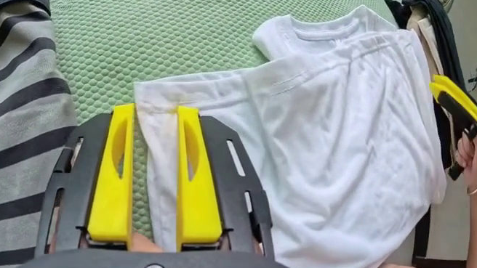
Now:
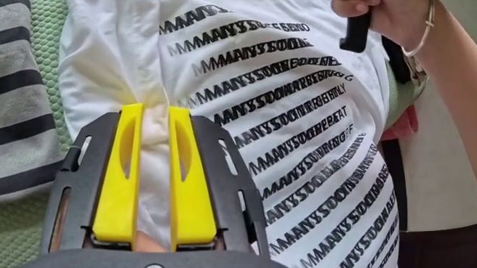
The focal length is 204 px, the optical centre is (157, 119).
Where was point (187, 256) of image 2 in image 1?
on the gripper
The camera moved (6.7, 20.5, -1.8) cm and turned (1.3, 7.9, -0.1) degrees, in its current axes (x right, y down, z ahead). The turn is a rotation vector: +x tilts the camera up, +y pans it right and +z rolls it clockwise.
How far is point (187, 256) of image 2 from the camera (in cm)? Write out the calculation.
Same point in image 1: it moves with the camera, so can't triangulate
Depth by eye ≈ 5.1 cm
